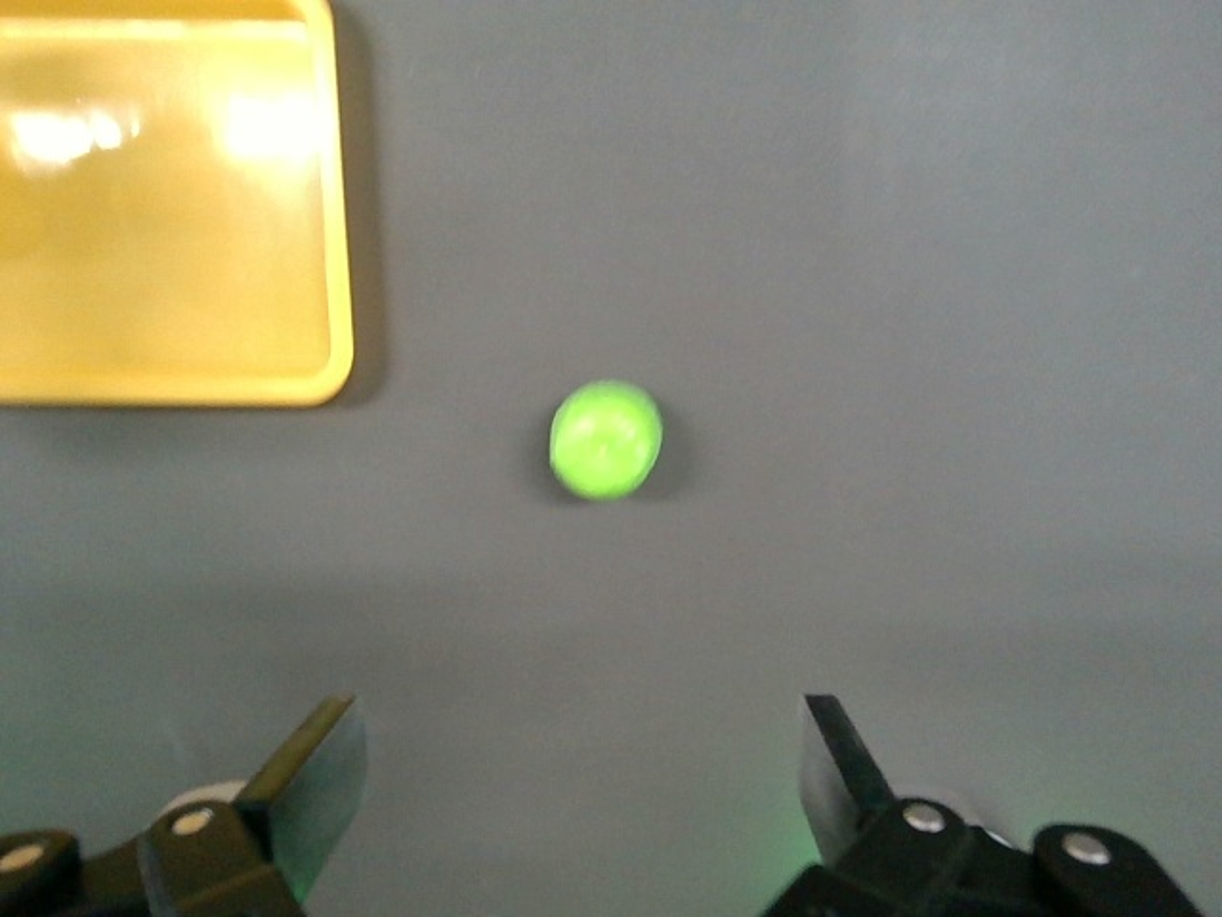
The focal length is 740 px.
1. If the image were rotated 180 degrees, which side would the tray at pixel column 153, row 211 be on, right or left?
(A) left
(B) right
(B) right
2. A crop window starts centred on the image; to move it farther from the tray at pixel column 153, row 211, should it slide left or right?
(A) right
(B) left
(A) right
